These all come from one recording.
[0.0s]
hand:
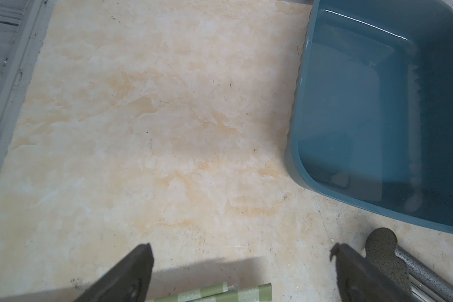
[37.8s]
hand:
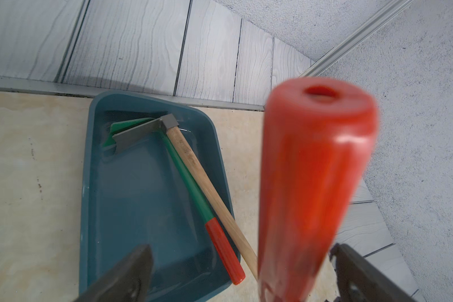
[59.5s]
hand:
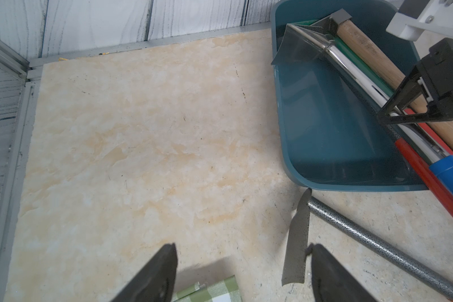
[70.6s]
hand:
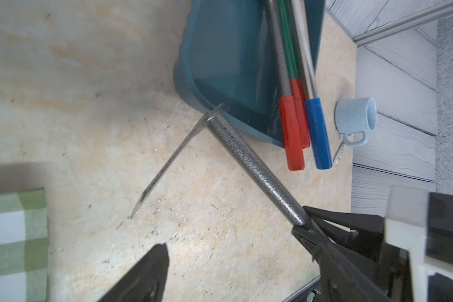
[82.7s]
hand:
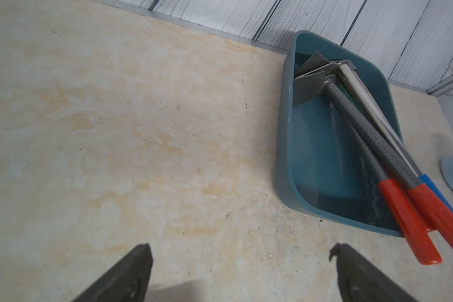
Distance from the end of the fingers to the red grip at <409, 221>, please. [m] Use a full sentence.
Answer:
The distance from the fingertips to the red grip at <409, 221> is 0.289 metres.
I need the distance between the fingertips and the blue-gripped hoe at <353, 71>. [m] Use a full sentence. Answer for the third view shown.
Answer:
The distance from the fingertips to the blue-gripped hoe at <353, 71> is 0.321 metres.
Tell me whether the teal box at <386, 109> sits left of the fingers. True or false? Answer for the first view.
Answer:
False
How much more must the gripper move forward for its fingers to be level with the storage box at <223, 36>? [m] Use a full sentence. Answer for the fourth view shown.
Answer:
Ignoring sideways offset, the storage box at <223, 36> is ahead of the fingertips along the approach axis by 0.293 metres.
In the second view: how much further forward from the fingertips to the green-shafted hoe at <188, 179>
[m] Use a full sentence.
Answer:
The approach-axis offset between the TCP and the green-shafted hoe at <188, 179> is 0.238 metres.
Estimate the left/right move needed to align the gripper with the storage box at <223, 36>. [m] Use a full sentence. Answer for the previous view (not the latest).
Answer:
The TCP must translate sideways to align with the storage box at <223, 36>, by 0.023 metres to the left.
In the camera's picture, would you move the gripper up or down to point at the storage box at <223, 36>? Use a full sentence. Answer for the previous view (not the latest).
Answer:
The gripper, to aim squarely at the storage box at <223, 36>, must move in the image up.
